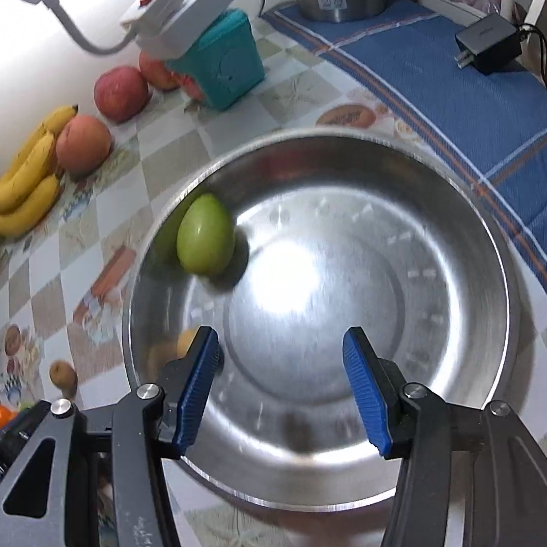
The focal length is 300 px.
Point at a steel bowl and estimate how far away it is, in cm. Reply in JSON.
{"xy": [354, 230], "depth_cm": 18.9}
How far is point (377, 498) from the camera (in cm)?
10.3
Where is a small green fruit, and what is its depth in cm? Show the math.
Pixel: (207, 232)
Edge pixels: (195, 274), (218, 200)
Apparent span = sqrt((218 - 195)^2 + (274 - 200)^2) = 77 px
Physical span ≈ 5.0 cm
Depth = focal length * physical span / apparent span = 300 * 5.0 / 77 = 19.5 cm
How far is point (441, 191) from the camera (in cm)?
15.9
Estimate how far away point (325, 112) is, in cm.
23.4
